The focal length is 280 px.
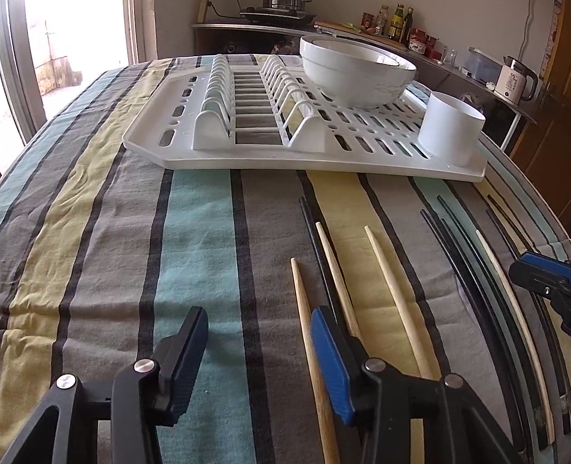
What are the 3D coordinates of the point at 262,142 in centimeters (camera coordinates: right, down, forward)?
(-1.9, -7.8, 22.9)

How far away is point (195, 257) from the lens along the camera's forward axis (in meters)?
0.148

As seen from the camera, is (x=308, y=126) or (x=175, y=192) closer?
(x=175, y=192)

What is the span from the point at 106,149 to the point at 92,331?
0.596 ft

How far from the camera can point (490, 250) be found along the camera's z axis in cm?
18.5

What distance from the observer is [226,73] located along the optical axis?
0.305 meters

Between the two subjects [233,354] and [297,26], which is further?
[297,26]

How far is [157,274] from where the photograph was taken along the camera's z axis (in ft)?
0.450

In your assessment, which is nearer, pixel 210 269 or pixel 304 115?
pixel 210 269

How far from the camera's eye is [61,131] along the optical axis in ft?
0.783

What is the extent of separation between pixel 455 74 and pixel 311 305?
1.390 m

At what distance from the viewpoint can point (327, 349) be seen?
0.091m

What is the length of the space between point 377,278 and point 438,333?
5.2cm

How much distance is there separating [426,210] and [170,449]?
9.30 inches

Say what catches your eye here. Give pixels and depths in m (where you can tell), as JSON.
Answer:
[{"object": "striped tablecloth", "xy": [86, 242], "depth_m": 0.142}, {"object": "light wooden chopstick", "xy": [311, 358]}]

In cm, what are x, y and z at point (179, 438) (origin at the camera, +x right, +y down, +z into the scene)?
(-4.2, 8.7, 8.5)

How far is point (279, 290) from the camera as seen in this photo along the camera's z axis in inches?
5.61

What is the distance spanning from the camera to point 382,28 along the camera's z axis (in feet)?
3.957
